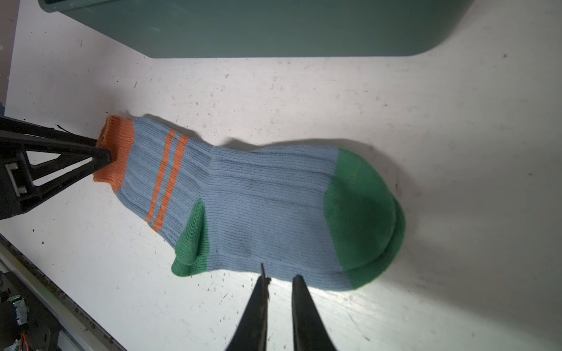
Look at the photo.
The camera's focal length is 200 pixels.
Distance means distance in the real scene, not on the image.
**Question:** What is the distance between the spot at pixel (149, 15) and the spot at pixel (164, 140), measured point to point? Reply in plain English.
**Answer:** I'd say 0.096 m.

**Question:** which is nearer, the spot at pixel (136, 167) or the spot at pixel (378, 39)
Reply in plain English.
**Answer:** The spot at pixel (378, 39) is the nearer one.

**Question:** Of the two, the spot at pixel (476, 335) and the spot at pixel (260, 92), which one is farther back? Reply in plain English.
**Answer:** My answer is the spot at pixel (260, 92).

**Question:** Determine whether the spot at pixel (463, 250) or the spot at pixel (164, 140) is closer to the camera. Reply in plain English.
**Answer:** That's the spot at pixel (463, 250).

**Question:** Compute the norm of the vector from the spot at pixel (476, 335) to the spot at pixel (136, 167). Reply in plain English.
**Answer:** That's roughly 0.296 m.

